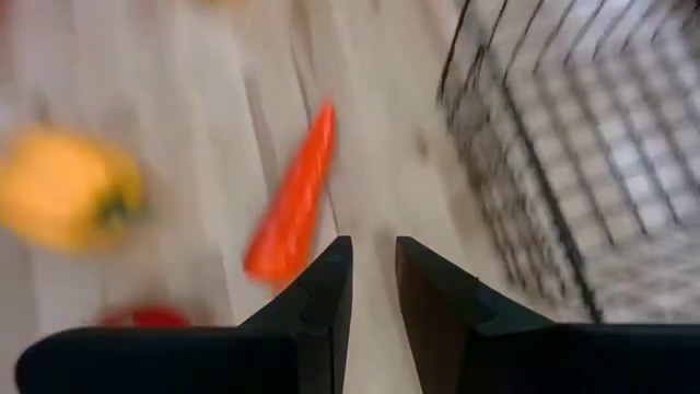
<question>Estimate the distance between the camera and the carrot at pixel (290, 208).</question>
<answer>0.240 m</answer>
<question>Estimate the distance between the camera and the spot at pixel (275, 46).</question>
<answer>0.291 m</answer>
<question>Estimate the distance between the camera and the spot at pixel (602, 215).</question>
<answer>0.273 m</answer>
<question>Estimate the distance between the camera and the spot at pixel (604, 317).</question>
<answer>0.260 m</answer>
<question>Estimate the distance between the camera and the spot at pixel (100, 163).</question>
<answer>0.213 m</answer>
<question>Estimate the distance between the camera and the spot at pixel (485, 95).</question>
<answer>0.289 m</answer>
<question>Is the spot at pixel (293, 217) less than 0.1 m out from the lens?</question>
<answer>Nope</answer>
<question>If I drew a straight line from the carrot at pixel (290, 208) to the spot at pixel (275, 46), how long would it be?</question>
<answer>0.142 m</answer>
